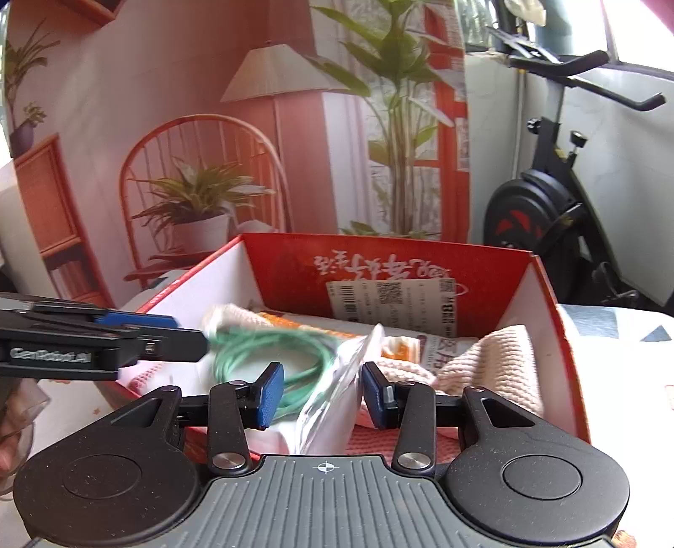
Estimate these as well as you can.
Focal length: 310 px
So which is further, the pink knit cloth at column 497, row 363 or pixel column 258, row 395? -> pink knit cloth at column 497, row 363
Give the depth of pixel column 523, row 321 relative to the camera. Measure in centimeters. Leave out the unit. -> 21.2
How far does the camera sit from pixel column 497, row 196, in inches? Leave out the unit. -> 37.9
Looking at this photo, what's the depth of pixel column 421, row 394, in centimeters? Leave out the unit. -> 8.8
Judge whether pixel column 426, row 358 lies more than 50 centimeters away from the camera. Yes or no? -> No
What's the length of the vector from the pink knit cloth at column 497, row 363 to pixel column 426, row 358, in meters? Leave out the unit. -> 0.085
